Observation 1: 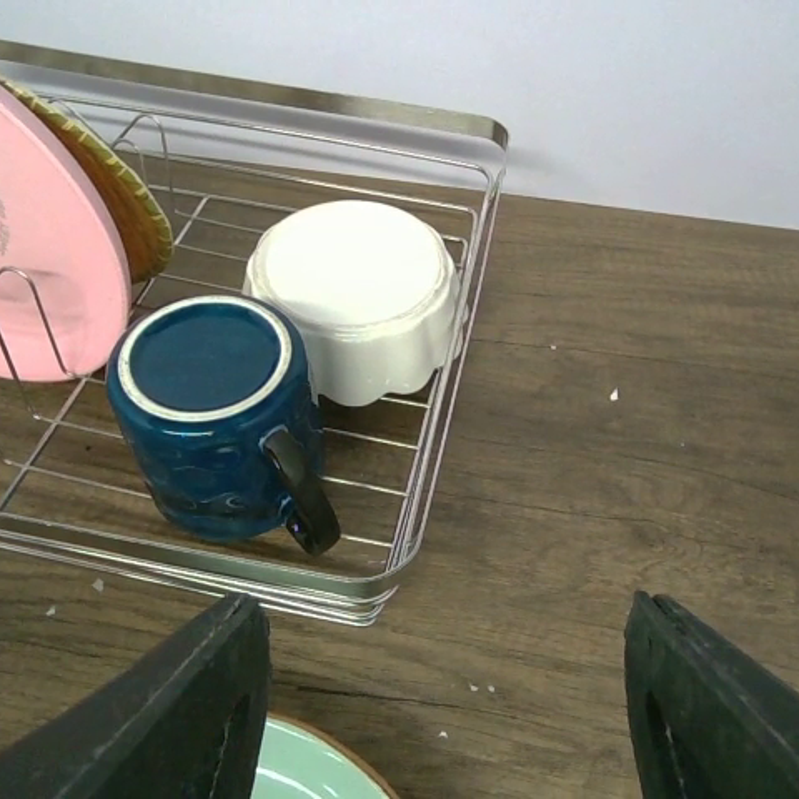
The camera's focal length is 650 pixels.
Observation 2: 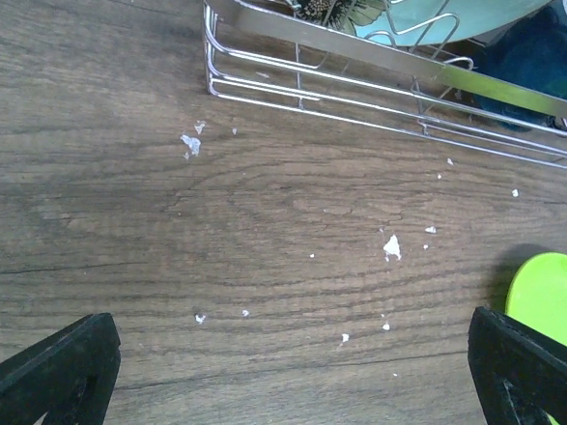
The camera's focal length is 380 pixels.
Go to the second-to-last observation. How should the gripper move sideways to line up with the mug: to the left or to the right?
left

